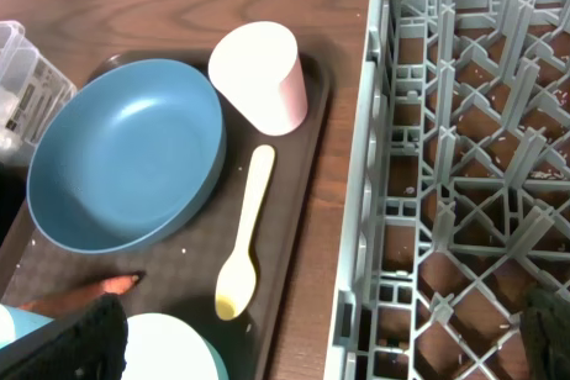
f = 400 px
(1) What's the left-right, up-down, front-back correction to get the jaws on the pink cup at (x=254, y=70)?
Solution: left: 2.0 inches, up: 0.6 inches, forward: 10.4 inches
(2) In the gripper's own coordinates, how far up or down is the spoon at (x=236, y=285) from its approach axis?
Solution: down: 5.8 inches
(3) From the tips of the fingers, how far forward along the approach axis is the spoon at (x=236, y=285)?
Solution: approx. 7.6 inches
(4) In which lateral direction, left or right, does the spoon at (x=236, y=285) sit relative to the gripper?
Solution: left
